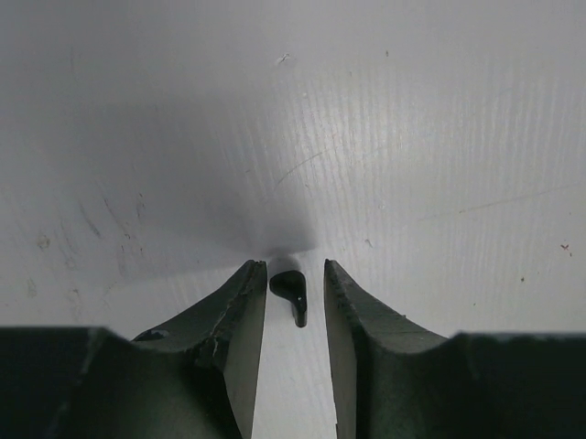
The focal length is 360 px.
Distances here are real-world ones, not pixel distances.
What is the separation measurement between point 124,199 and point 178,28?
2.58 inches

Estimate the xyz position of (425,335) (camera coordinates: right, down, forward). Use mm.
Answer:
(27, 23, 73)

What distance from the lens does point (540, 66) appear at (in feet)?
0.493

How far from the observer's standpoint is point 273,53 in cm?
13.0

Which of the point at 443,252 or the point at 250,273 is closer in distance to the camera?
the point at 250,273

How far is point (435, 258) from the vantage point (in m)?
0.176

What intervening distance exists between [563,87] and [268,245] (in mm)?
147

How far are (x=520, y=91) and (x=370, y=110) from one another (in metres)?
0.069

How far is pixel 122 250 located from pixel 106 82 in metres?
0.064

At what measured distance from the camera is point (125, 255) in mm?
147

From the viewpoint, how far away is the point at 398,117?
14.7cm

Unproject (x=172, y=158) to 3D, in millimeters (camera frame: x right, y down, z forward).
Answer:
(-46, -25, 137)

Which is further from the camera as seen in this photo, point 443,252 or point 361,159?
point 443,252

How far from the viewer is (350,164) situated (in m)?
0.151

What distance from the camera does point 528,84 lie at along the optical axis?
15.2 cm

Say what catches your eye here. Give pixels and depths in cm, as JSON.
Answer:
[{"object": "black bud", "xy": [290, 291], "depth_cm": 15.9}, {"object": "table", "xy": [412, 137], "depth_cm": 15.1}]

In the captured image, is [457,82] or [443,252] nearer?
[457,82]

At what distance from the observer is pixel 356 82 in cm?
13.9
